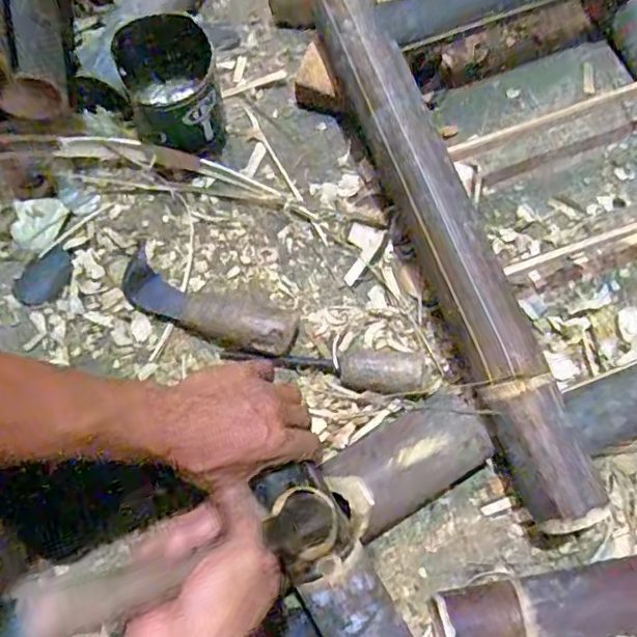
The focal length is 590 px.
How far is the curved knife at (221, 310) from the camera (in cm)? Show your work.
Opposite edges: (125, 271), (292, 346)
Real span across the line of sight ≈ 19.1 cm
Span in the image = sqrt((292 - 125)^2 + (346 - 271)^2) = 183 px
Distance = focal length * real span / span in the image = 590 * 19.1 / 183 = 61.6 cm
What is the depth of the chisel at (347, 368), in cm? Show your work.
Opposite edges: (223, 358), (429, 369)
Real span across the line of sight ≈ 21.3 cm
Span in the image = sqrt((429 - 223)^2 + (369 - 358)^2) = 206 px
Distance = focal length * real span / span in the image = 590 * 21.3 / 206 = 61.0 cm
